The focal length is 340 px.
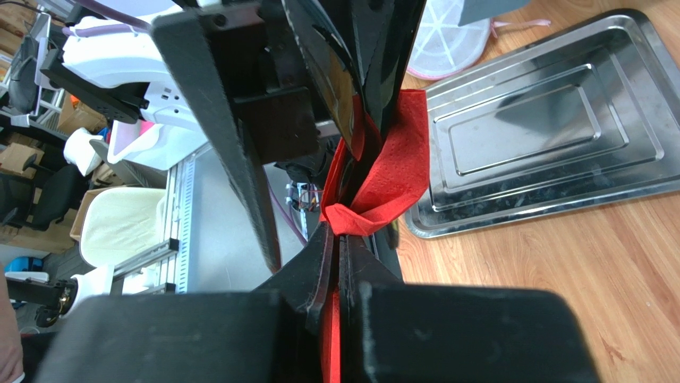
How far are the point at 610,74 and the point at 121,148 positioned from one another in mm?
1055

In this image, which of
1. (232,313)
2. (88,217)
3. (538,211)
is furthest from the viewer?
(88,217)

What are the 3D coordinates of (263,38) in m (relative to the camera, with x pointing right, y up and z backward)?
(-0.035, 0.073, -0.164)

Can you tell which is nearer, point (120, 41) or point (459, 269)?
point (120, 41)

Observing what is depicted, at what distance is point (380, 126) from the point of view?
6.01 inches

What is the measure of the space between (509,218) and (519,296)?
456 mm

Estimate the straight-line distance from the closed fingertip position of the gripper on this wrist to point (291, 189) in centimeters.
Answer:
54.4

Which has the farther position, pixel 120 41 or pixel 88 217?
pixel 88 217

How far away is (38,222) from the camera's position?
3.024 m

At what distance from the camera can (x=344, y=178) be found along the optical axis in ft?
0.464

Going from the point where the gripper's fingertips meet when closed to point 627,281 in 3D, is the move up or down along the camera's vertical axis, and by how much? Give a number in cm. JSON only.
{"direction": "down", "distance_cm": 7.9}

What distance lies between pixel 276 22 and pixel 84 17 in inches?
14.00

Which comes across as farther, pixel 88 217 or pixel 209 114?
pixel 88 217

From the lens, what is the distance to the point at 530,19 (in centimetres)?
52.3

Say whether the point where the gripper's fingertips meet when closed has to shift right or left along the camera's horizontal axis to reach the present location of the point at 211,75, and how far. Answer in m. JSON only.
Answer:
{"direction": "left", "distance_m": 0.055}

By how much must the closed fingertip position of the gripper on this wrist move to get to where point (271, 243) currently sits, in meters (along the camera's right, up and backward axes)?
(-0.030, -0.008, -0.015)

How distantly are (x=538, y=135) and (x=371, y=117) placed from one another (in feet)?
1.337

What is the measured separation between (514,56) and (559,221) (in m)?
0.261

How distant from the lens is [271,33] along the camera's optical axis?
0.536ft

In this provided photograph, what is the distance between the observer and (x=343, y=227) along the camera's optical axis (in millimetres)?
128

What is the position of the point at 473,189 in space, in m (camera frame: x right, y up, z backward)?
(0.196, 0.002, -0.486)

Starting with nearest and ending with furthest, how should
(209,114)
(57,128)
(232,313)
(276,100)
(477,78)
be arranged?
(232,313) < (209,114) < (276,100) < (477,78) < (57,128)

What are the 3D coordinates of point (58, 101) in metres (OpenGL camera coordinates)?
(-2.961, 0.943, -3.617)

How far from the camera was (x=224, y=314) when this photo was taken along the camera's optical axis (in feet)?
0.107

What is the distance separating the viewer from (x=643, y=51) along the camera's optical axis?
1.381 ft

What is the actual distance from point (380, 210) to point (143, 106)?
16.66 inches

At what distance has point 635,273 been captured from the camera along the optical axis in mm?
359
